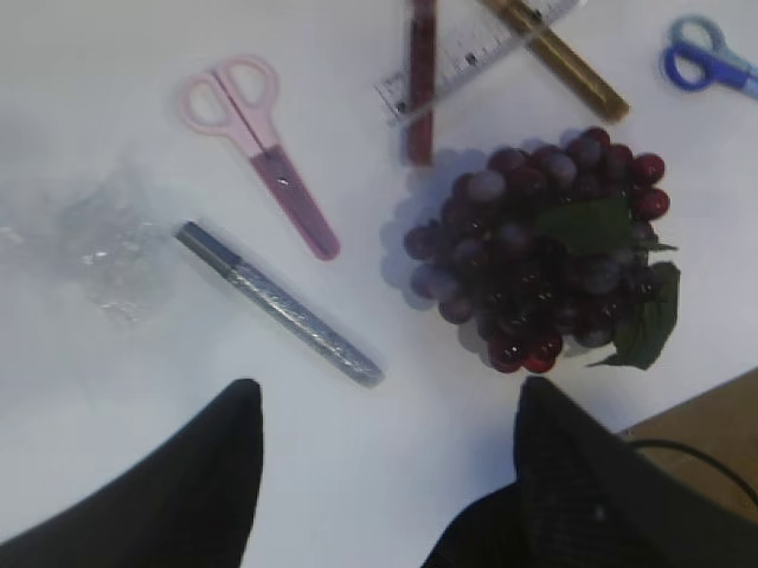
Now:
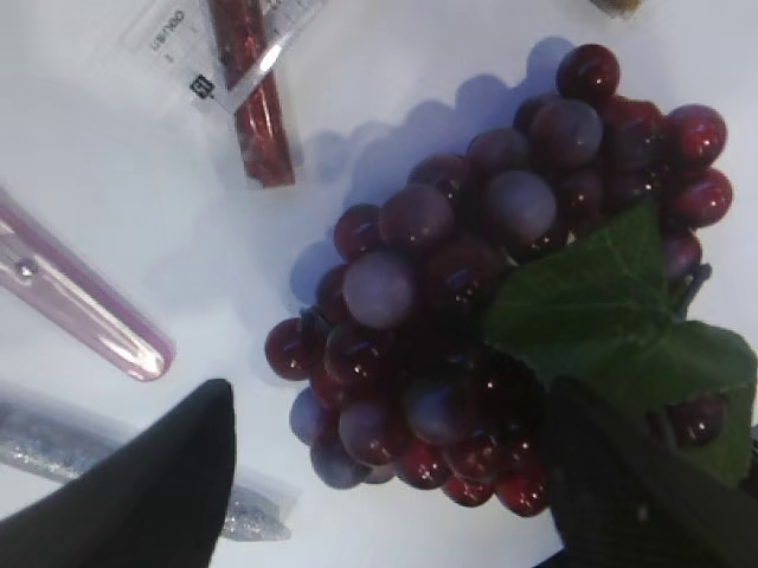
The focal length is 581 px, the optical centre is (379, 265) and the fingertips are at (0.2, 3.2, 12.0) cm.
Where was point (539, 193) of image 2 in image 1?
[570, 164]
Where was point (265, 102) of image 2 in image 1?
[427, 124]
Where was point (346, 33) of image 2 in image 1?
[469, 104]
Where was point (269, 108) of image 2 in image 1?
[428, 127]
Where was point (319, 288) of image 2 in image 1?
[441, 208]
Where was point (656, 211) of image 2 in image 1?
[628, 206]
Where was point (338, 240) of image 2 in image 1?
[454, 186]
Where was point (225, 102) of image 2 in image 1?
[409, 117]
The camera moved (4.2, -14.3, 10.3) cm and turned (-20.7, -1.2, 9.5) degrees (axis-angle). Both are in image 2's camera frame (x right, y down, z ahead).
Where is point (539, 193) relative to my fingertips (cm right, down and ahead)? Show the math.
Same point in image 1: (570, 164)
Lens distortion: small
Corrected for the turn = (570, 164) rotated by (20.7, 1.2, -9.5) degrees = (573, -118)
Parallax in y = -118 - 193 = -311 px
Pixels from centre = -118 - 265 = -383 px
Depth = (focal length × move down - pixels from centre × move ahead) / parallax = (581 × (-14.3) - (-383) × 10.3) / (-311) = (-8308.3 - (-3944.9)) / (-311) = -4363.4 / (-311) = 14.0 cm
Right of the camera = (x - centre x) × depth / focal length = (539 - 379) × 14.0 / 581 = 3.9 cm
Down from the camera = (y - centre y) × depth / focal length = (193 - 265) × 14.0 / 581 = -1.7 cm
From the fingertips = (right, down, depth) - fingertips = (3.9, -1.7, 14.0) - (0.2, 3.2, 12.0) = (3.7, -4.9, 2.0) cm
Between the fingers? no
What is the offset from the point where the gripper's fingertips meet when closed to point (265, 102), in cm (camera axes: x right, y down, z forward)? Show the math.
Same point in image 1: (427, 124)
Lens distortion: small
Corrected for the turn = (427, 124) rotated by (20.7, 1.2, -9.5) degrees = (401, -140)
Parallax in y = -140 - 102 = -242 px
Pixels from centre = -140 - 265 = -405 px
Depth = (focal length × move down - pixels from centre × move ahead) / parallax = (581 × (-14.3) - (-405) × 10.3) / (-242) = (-8308.3 - (-4171.5)) / (-242) = -4136.8 / (-242) = 17.1 cm
Right of the camera = (x - centre x) × depth / focal length = (265 - 379) × 17.1 / 581 = -3.4 cm
Down from the camera = (y - centre y) × depth / focal length = (102 - 265) × 17.1 / 581 = -4.8 cm
From the fingertips = (right, down, depth) - fingertips = (-3.4, -4.8, 17.1) - (0.2, 3.2, 12.0) = (-3.6, -8.0, 5.1) cm
Between the fingers? no
